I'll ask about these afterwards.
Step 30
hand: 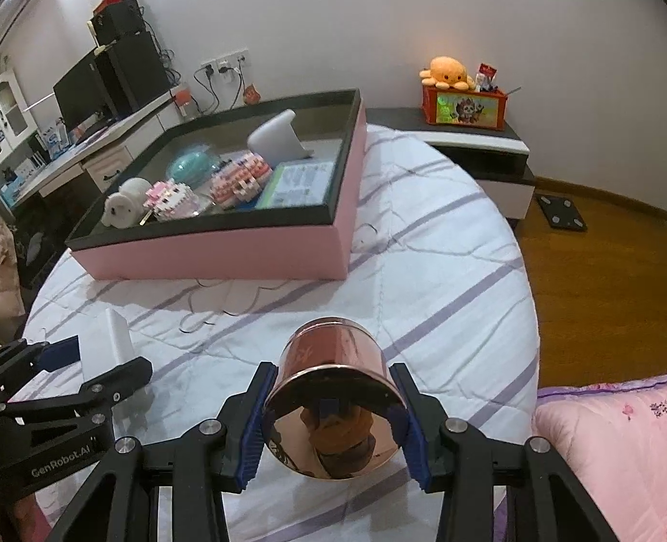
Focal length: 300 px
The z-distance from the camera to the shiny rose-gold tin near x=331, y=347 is 94 mm.
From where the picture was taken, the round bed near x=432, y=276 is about 183 mm away.
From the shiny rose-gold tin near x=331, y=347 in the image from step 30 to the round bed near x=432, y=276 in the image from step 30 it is 112 mm.
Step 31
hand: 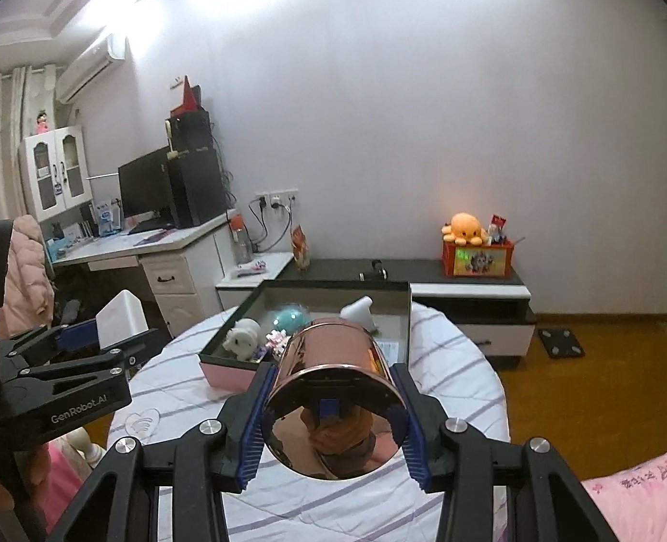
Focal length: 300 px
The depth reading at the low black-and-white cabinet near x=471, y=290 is 1176 mm.
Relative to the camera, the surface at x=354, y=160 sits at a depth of 1400 mm.
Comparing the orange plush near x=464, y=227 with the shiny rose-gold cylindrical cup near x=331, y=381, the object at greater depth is the orange plush.
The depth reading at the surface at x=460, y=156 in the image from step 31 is 1276 mm.
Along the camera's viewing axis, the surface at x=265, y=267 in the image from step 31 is 1469 mm out.
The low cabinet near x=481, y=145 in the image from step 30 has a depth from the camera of 907 mm.
